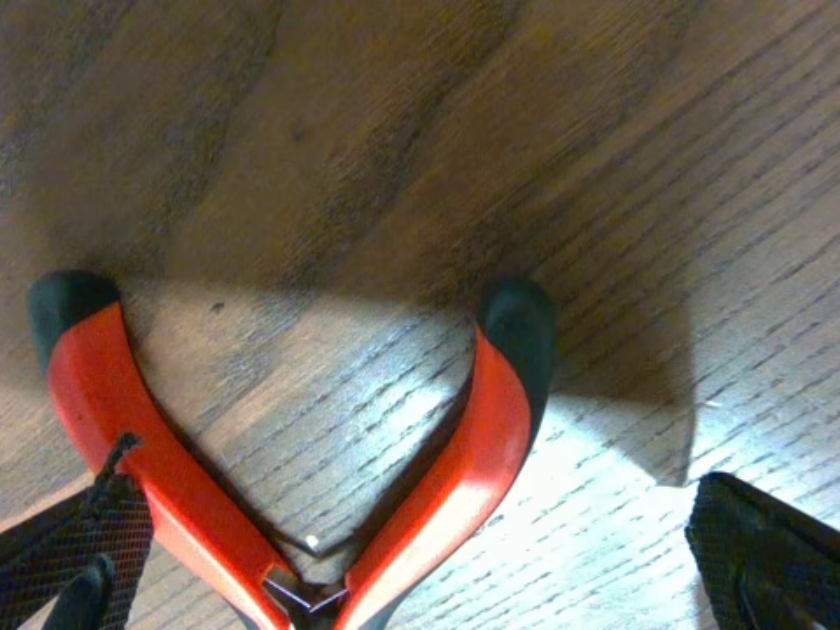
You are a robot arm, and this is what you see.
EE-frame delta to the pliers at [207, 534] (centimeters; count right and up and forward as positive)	-3.8, -0.9, 0.6
